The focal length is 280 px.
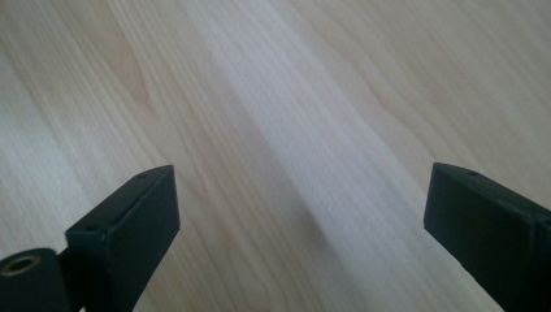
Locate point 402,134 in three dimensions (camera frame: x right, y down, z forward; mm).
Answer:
(70, -12, 155)

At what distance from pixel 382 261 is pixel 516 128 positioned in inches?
5.06

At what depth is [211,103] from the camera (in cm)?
13.5

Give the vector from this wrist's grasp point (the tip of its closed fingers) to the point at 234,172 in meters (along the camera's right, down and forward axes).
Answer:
(-0.027, 0.001, 0.017)

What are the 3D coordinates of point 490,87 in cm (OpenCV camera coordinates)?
(13.9, -4.4, 18.0)

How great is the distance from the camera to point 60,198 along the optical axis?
0.365 feet

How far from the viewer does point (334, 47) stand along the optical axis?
16.1 cm

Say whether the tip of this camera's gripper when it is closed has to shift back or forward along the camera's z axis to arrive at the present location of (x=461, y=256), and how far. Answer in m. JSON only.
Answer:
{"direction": "back", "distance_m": 0.037}

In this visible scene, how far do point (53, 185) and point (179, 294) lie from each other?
6.7cm

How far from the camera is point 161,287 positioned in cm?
11.1

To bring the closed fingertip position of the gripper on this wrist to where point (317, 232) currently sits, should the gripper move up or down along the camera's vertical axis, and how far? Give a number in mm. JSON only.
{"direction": "down", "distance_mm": 29}

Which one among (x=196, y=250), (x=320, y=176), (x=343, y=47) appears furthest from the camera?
(x=343, y=47)

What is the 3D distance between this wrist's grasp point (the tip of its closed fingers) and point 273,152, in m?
0.026

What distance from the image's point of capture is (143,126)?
12.5 centimetres

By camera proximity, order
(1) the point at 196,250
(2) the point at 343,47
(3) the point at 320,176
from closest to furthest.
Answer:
(1) the point at 196,250, (3) the point at 320,176, (2) the point at 343,47

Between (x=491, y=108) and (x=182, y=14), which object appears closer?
(x=182, y=14)

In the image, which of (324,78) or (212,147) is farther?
(324,78)

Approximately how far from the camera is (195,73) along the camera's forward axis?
13.7 cm

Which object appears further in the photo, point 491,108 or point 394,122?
point 491,108

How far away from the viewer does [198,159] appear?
0.416ft

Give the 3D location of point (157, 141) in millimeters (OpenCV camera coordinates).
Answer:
(-52, -7, 125)

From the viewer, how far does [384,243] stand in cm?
13.6

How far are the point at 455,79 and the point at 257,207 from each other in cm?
14.8

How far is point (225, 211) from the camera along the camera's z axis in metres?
0.124

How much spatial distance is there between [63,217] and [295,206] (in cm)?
9.5

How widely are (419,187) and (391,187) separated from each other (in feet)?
0.054

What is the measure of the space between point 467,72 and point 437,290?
0.134 meters
